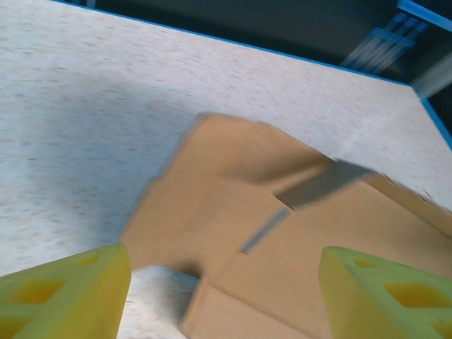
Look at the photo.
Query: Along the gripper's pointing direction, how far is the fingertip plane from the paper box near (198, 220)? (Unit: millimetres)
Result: 109
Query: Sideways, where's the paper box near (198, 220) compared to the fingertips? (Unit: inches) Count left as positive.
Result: +0.8
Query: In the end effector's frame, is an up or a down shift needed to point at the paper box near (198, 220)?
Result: down
